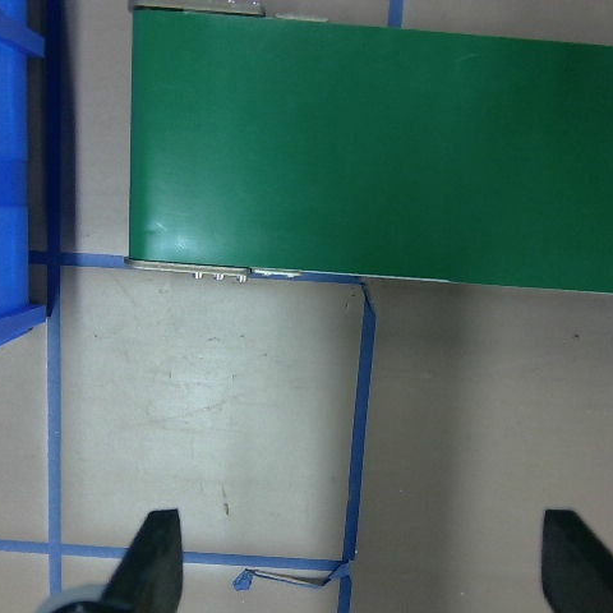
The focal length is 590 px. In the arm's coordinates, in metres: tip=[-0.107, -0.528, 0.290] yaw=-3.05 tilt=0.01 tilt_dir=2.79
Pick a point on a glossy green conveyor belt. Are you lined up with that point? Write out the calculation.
Glossy green conveyor belt: at (299, 146)
Spot straight below the gripper: (335, 337)
Gap right in the picture ≈ -0.022 m
Gap up in the picture ≈ 0.134 m
Picture right, in the arm's axes = (cos(yaw), sin(yaw)) = (cos(-3.05), sin(-3.05)) = (-0.996, -0.091)
Picture up, in the arm's axes = (-sin(yaw), cos(yaw)) = (0.091, -0.996)
Move = gap right * picture right + gap up * picture up = -0.022 * (-0.996, -0.091) + 0.134 * (0.091, -0.996) = (0.034, -0.131) m
New position = tip + move = (-0.107, -0.528) + (0.034, -0.131) = (-0.073, -0.659) m
Length of the move = sqrt(0.034^2 + (-0.131)^2) = 0.135 m
Lined up (within 0.02 m)? 0.135 >= 0.02, so no
